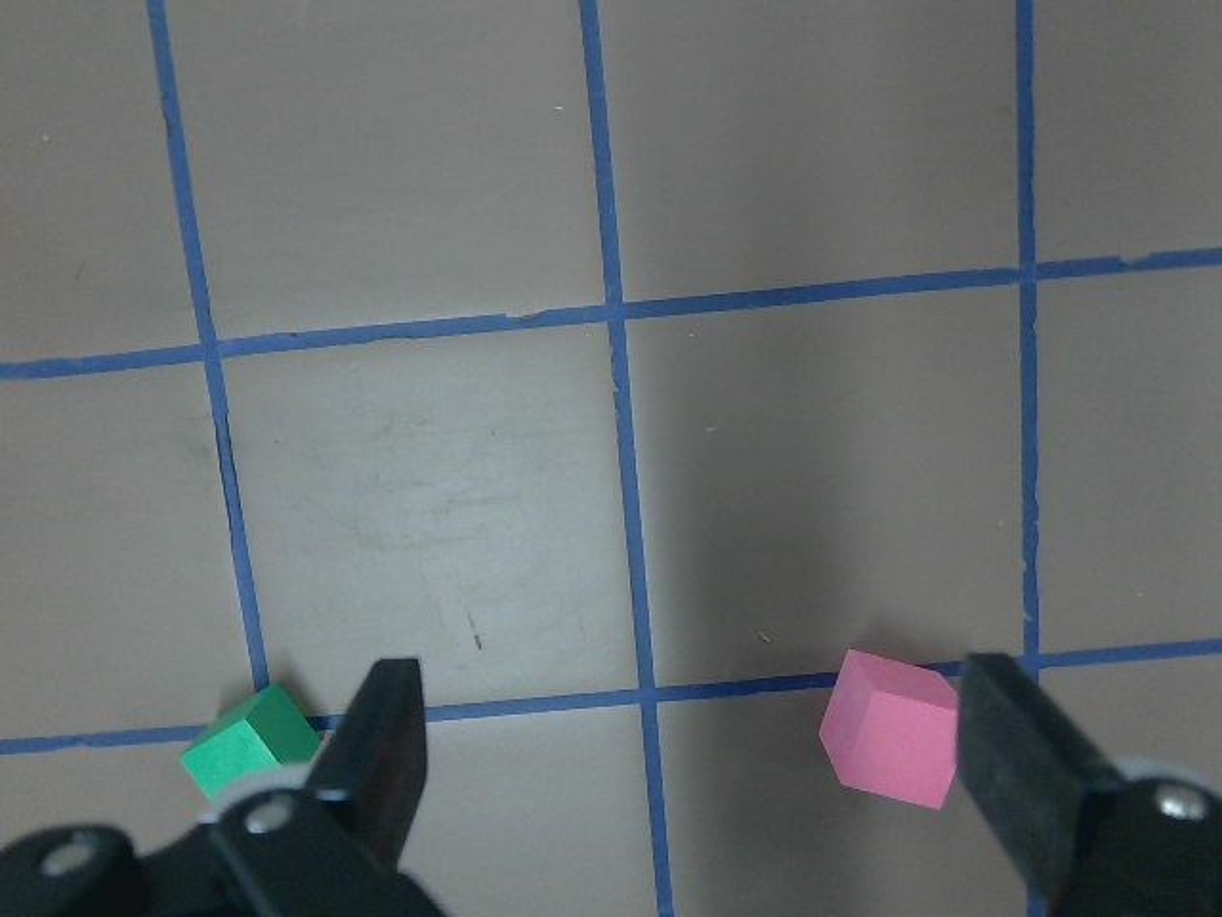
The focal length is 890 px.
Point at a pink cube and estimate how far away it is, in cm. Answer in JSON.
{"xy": [892, 711], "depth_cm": 49.0}
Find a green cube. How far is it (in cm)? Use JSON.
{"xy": [264, 734], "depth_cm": 51.7}
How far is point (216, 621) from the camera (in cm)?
55.0
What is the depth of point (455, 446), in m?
0.530
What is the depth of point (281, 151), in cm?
50.1
